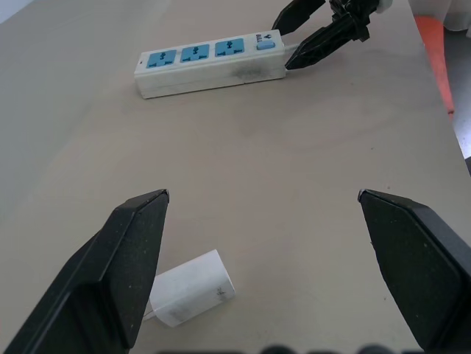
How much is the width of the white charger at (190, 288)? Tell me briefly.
The width of the white charger at (190, 288) is 4.7 centimetres.
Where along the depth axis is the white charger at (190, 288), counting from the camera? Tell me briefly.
From the viewpoint of this photo, the white charger at (190, 288) is 16.7 centimetres away.
